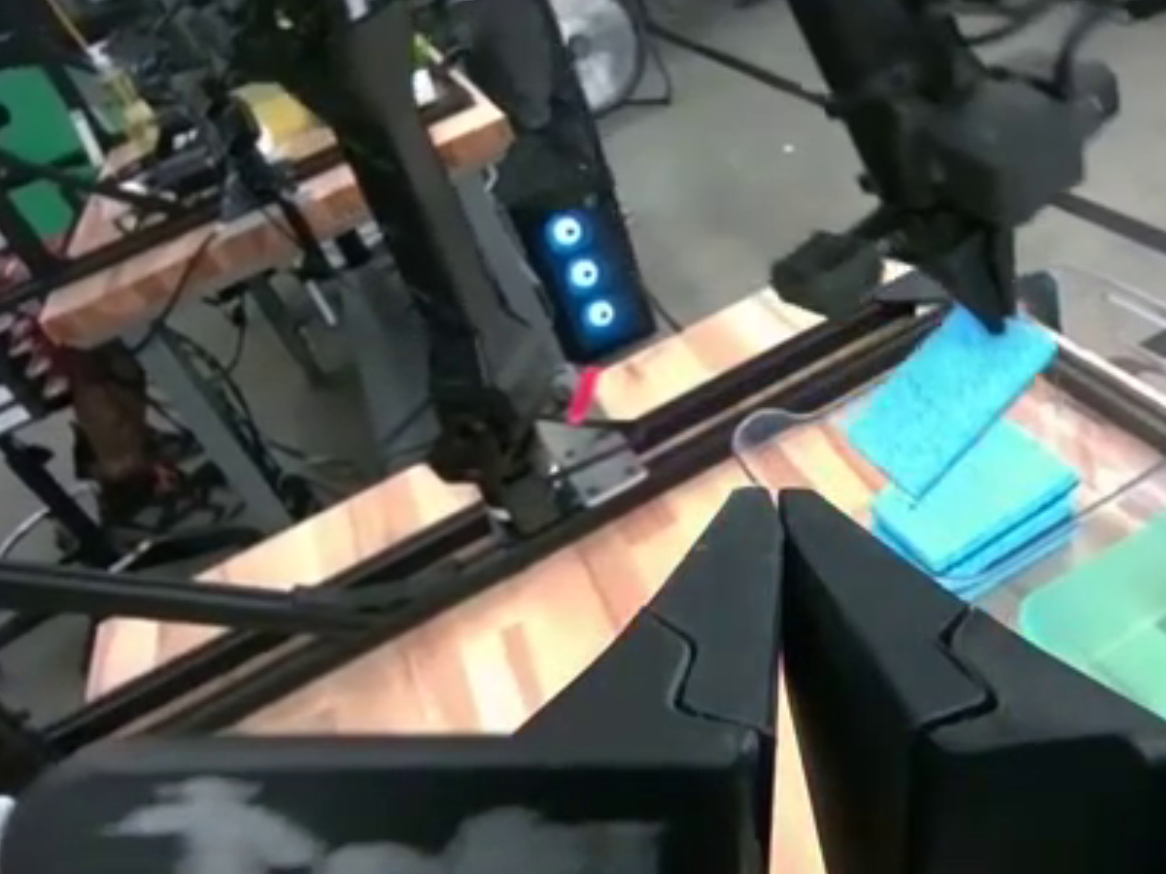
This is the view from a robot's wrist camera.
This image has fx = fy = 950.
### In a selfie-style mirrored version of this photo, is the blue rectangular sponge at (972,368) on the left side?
yes

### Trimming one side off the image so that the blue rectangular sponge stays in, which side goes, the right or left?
left

